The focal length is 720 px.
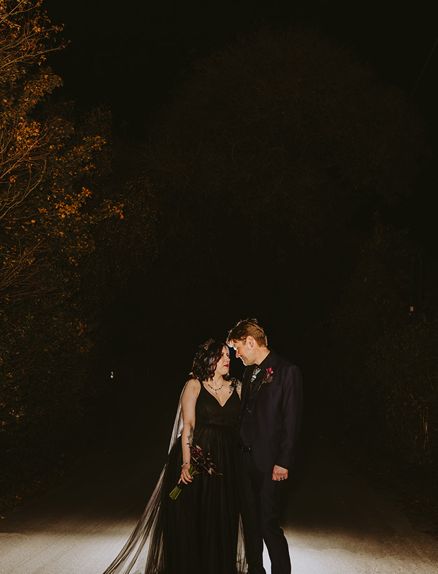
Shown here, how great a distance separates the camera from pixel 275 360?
5942mm

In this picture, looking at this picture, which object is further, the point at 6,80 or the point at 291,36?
the point at 291,36

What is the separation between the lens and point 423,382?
12.3 m

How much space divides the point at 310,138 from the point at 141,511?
1781 centimetres

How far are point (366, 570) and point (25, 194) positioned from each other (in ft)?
21.9

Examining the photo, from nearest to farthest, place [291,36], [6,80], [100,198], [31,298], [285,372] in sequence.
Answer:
[285,372] → [6,80] → [31,298] → [100,198] → [291,36]

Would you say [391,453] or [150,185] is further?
[150,185]

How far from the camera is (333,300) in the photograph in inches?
1010

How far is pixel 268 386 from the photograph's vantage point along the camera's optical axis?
19.3 ft

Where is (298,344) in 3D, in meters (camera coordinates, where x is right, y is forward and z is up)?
(3.25, 29.46, -2.33)

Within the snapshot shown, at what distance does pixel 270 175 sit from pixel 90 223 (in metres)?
12.2

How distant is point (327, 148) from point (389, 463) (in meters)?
13.9

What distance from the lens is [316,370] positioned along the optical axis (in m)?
27.4

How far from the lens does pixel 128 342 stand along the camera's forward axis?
2817 cm

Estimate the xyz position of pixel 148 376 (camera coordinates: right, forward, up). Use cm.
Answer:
(-379, 3867, -480)

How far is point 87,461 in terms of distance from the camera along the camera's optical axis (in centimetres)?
1473

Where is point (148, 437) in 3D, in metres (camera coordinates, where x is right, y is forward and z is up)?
(-1.79, 18.24, -3.81)

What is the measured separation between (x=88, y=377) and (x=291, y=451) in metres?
11.8

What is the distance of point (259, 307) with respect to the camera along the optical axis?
28.1m

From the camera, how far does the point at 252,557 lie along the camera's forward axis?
590 cm

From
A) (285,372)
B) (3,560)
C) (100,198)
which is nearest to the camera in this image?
(285,372)

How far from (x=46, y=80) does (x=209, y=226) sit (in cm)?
1285

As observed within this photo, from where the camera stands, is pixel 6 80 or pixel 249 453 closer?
pixel 249 453
